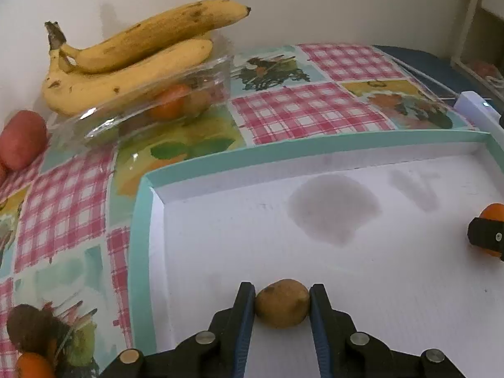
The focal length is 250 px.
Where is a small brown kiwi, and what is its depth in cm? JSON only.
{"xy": [283, 303], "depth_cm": 10.9}
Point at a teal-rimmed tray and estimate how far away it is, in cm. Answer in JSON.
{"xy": [142, 246], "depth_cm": 12.5}
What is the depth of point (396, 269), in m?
0.14
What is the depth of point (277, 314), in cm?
10.9
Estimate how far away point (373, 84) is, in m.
0.26
